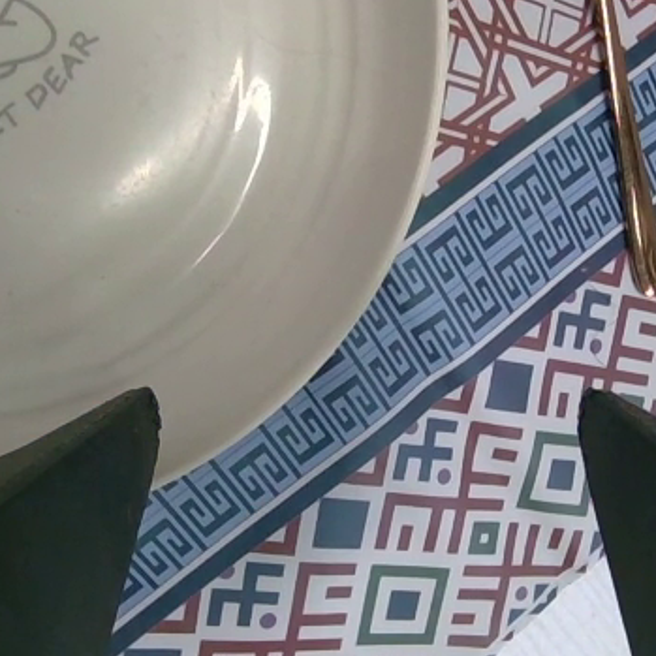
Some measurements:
How far in front of the tool tip does the plate at (145, 179) sit along the tool axis, ignoring sideways offset? Answer in centimeters.
Answer:
Along the gripper's pointing direction, the plate at (145, 179) lies ahead of the fingertips by 4.9 centimeters.
Which direction, left or right, aligns the end effector with the plate at (145, 179)?
Answer:
Measured against the claw, the plate at (145, 179) lies left.
